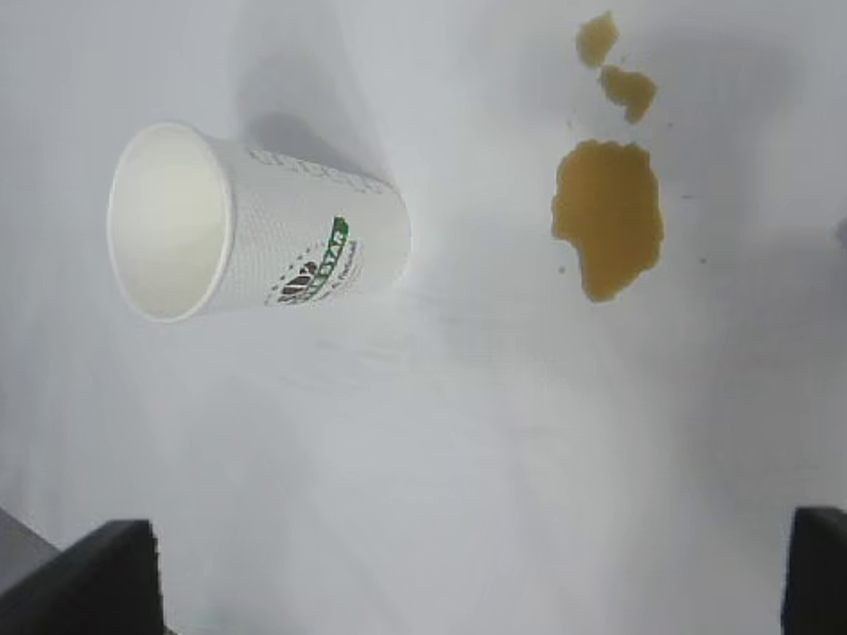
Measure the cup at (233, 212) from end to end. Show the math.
Actual size: about 12.9 cm
Endpoints: (108, 230), (394, 191)
Size in the image = sqrt((394 - 108)^2 + (230 - 191)^2) = 289 px
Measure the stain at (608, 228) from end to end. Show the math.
Actual size: about 6.2 cm
Endpoints: (608, 142), (608, 298)
Size in the image = 298 - 142 = 156 px
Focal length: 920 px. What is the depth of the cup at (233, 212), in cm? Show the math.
Depth = focal length * actual size / size in the image = 920 * 12.9 / 289 = 41.1 cm
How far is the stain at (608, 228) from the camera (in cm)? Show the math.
Depth = focal length * actual size / size in the image = 920 * 6.2 / 156 = 36.6 cm
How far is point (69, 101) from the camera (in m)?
0.635
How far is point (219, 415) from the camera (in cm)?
52.6
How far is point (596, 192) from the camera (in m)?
0.369
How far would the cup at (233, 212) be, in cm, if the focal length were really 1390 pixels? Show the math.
Depth = focal length * actual size / size in the image = 1390 * 12.9 / 289 = 62.0 cm
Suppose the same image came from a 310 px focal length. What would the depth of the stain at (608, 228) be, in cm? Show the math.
Depth = focal length * actual size / size in the image = 310 * 6.2 / 156 = 12.3 cm
